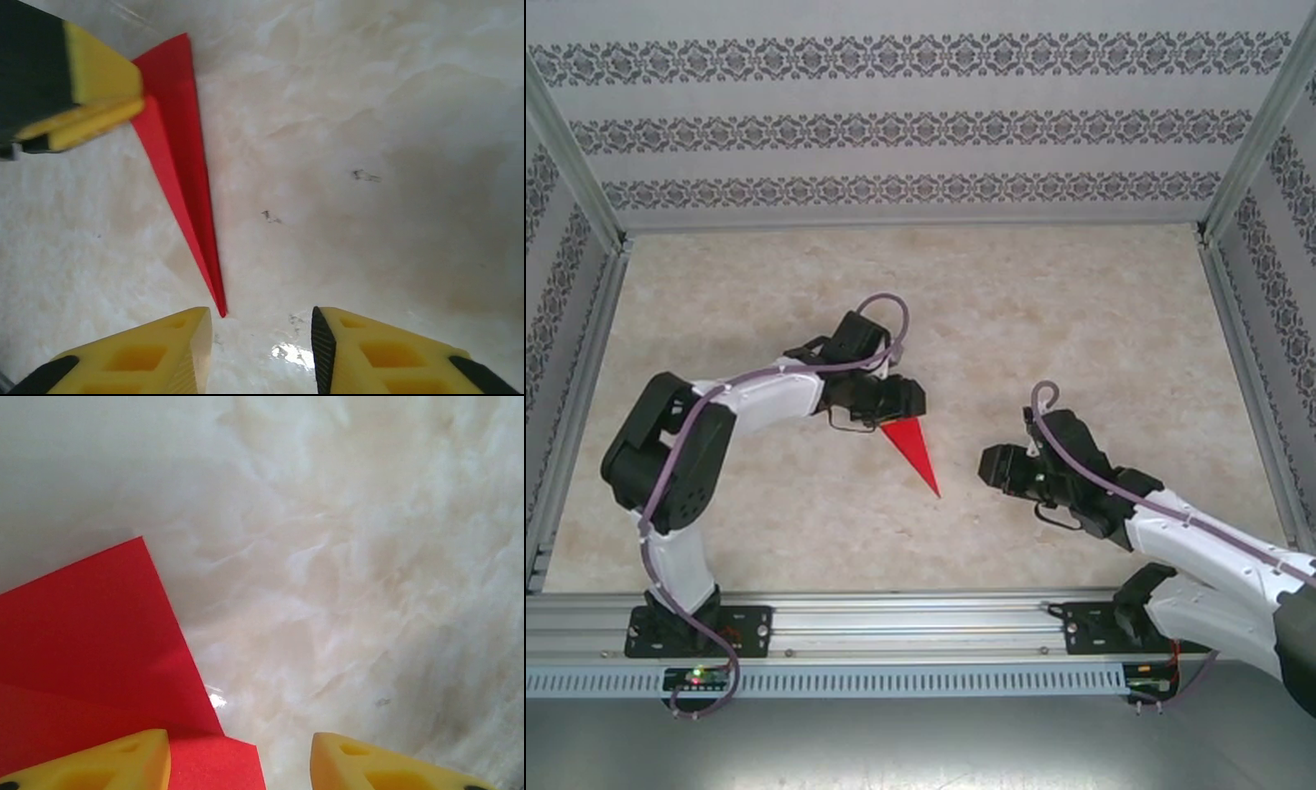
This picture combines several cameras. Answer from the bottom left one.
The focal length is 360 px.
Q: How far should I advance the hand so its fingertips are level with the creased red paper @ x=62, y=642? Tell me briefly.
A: Roughly 16 mm ahead of the tips.
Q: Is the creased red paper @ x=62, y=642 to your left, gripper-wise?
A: Yes.
